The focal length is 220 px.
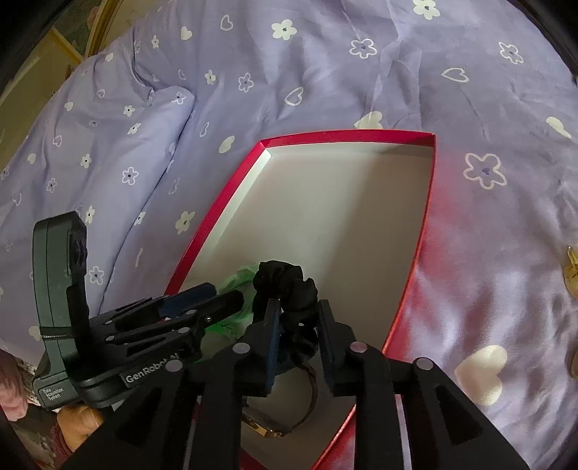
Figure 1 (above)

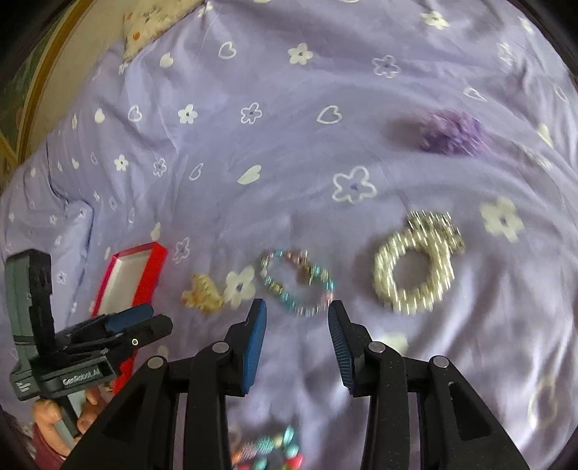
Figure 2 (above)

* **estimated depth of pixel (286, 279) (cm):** 18
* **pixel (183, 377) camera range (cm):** 6
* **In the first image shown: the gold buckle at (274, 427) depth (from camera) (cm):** 11
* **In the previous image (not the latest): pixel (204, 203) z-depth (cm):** 30
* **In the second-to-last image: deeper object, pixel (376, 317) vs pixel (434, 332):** pixel (376, 317)
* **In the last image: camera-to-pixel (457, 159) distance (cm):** 16
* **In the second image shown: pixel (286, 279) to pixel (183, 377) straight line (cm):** 13
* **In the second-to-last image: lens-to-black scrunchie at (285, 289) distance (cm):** 13
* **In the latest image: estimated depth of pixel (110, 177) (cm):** 42
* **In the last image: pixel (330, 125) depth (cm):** 26
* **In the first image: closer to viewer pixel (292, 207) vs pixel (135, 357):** pixel (135, 357)
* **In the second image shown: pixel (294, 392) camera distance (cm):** 13
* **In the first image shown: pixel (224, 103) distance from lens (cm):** 39
